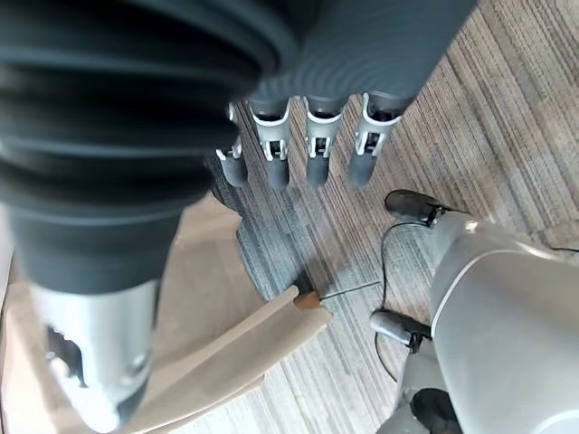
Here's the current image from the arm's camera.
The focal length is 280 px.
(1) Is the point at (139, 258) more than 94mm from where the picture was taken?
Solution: no
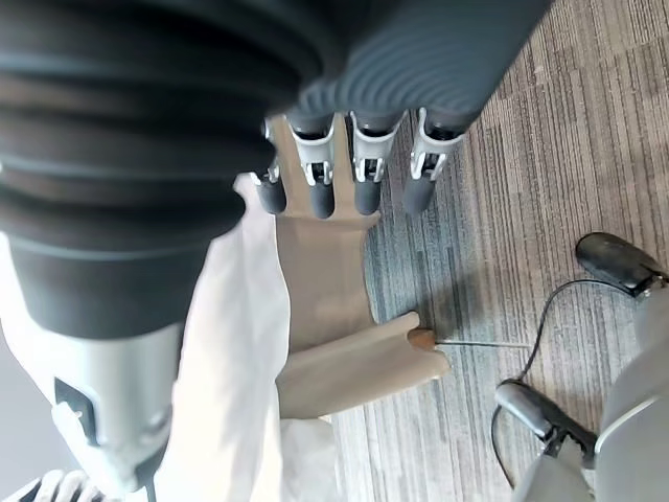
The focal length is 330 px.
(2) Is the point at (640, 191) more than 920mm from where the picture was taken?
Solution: no
